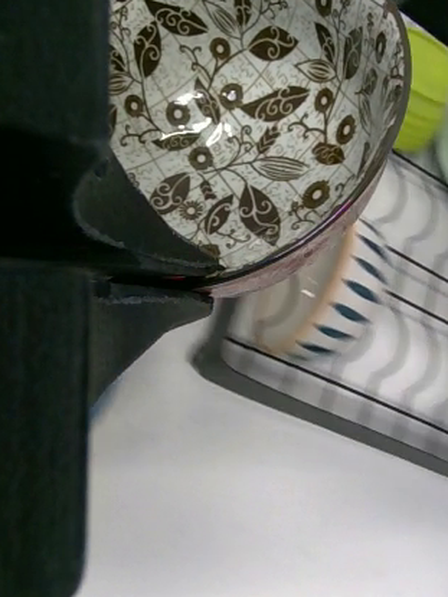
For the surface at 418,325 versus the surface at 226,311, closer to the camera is the surface at 226,311.
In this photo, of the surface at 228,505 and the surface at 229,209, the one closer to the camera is the surface at 229,209.
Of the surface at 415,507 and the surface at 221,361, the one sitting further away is the surface at 415,507.
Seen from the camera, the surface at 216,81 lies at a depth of 20cm.
